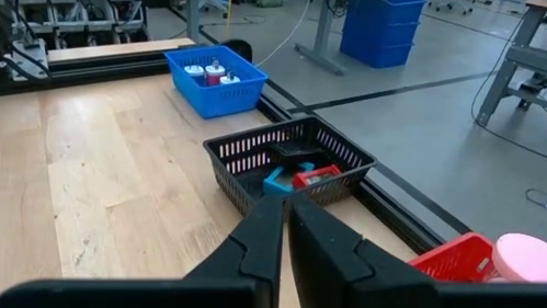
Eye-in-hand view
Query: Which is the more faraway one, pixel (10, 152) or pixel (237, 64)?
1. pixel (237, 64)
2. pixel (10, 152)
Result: 1. pixel (237, 64)
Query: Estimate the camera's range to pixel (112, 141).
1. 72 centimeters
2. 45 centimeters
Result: 2. 45 centimeters
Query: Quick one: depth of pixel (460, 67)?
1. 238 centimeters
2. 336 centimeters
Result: 2. 336 centimeters
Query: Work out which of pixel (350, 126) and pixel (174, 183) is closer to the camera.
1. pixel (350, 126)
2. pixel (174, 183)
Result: 2. pixel (174, 183)
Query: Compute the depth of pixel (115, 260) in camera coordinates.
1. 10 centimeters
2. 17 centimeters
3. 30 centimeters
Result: 3. 30 centimeters
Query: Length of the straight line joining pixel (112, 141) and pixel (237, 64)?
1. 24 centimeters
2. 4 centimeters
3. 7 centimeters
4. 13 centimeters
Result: 1. 24 centimeters
